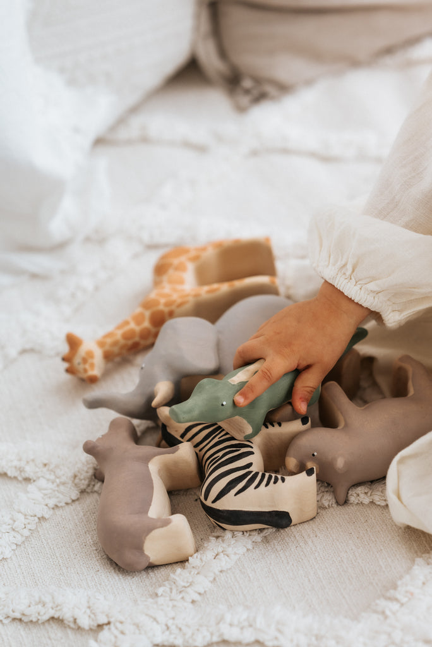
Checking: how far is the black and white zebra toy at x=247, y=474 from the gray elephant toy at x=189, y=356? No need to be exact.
around 9 cm
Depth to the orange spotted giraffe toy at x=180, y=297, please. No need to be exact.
around 65 cm
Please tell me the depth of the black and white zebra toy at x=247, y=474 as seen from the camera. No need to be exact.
around 53 cm
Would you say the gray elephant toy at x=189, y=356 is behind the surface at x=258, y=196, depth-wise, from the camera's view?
no
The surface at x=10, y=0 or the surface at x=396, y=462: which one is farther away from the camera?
the surface at x=10, y=0
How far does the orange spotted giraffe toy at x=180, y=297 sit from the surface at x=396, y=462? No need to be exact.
around 21 cm
